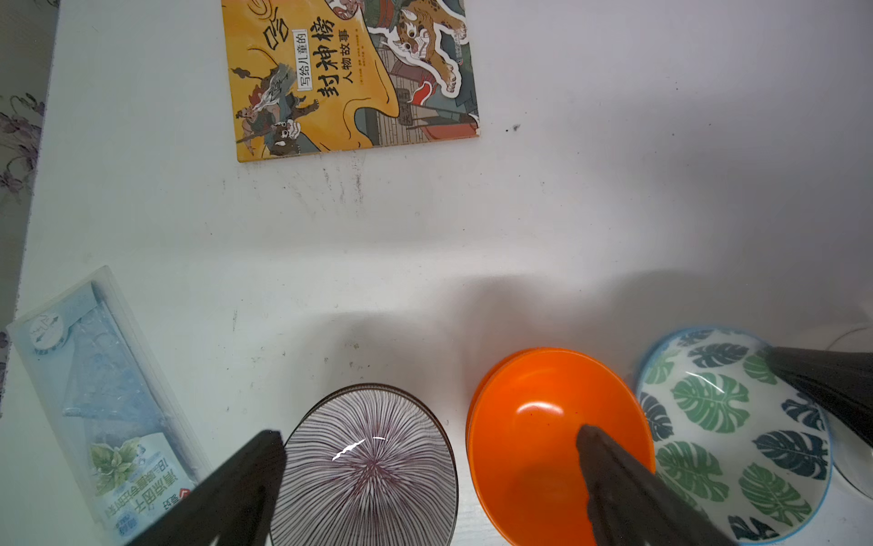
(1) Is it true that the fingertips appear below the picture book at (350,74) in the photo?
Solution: Yes.
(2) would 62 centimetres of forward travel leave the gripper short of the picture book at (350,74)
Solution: No.
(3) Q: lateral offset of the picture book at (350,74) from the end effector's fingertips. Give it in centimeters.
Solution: 7.8 centimetres left.
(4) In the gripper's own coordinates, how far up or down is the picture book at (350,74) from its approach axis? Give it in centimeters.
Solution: 11.1 centimetres up.
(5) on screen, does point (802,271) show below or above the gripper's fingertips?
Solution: Above.
